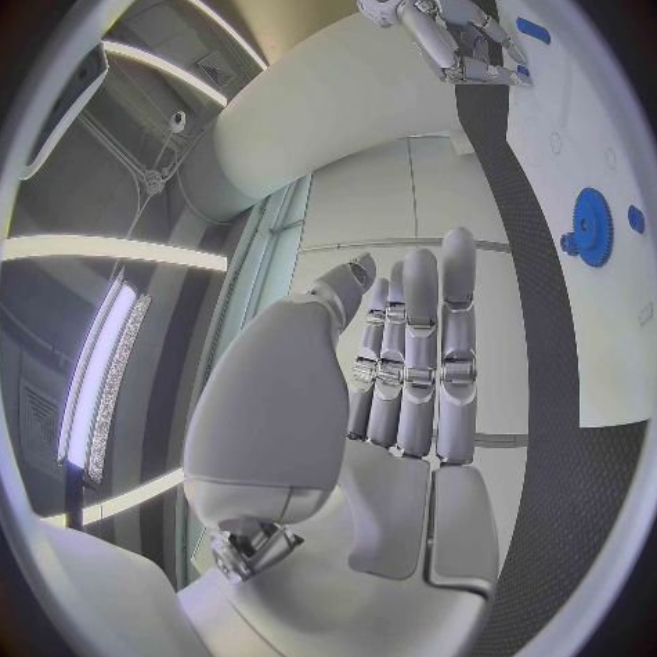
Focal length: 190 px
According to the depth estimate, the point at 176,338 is 158 cm from the camera.
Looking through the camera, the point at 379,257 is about 114 cm away.
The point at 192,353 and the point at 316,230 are 151 cm apart.
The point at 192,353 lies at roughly 159 cm from the camera.
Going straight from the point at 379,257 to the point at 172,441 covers 237 cm.
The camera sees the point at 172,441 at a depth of 143 cm.
